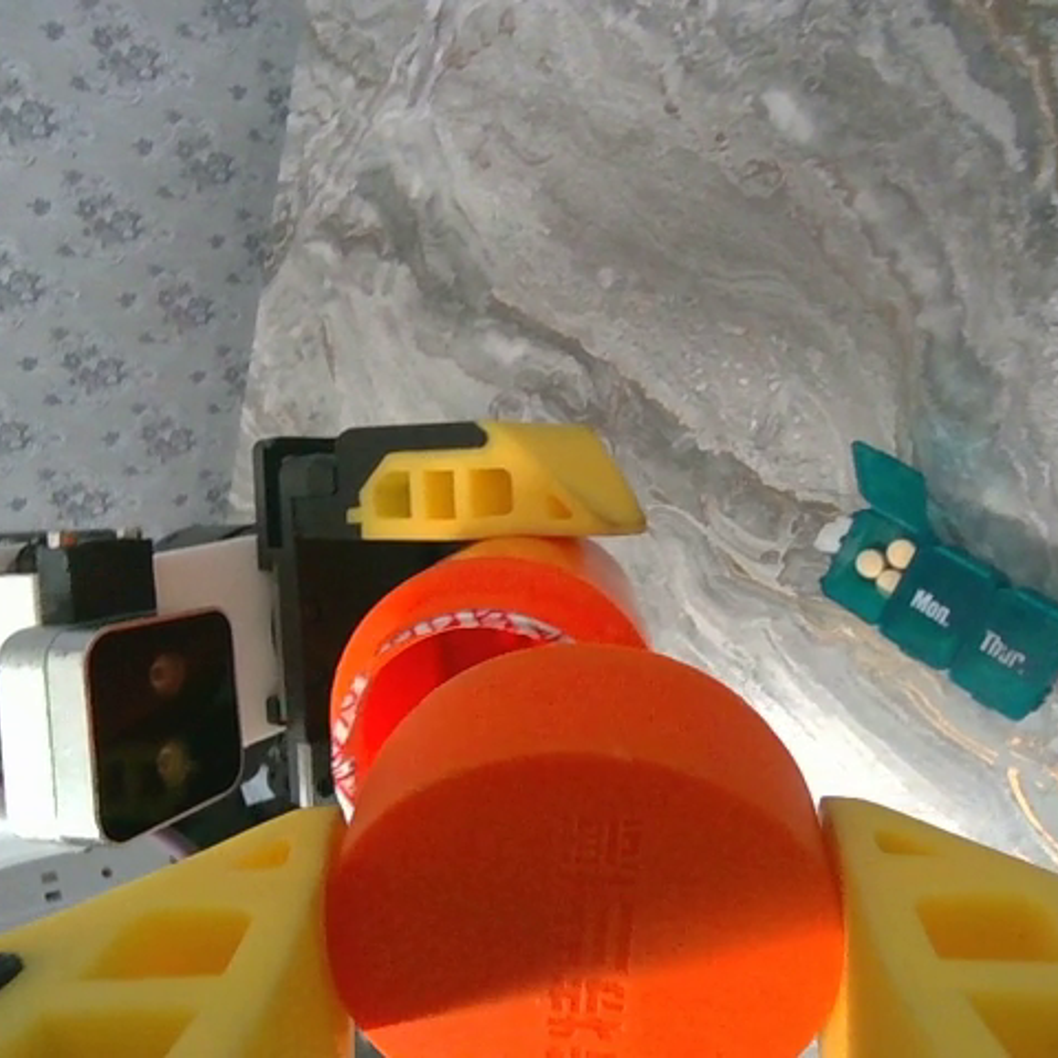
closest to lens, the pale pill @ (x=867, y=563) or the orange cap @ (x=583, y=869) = The orange cap
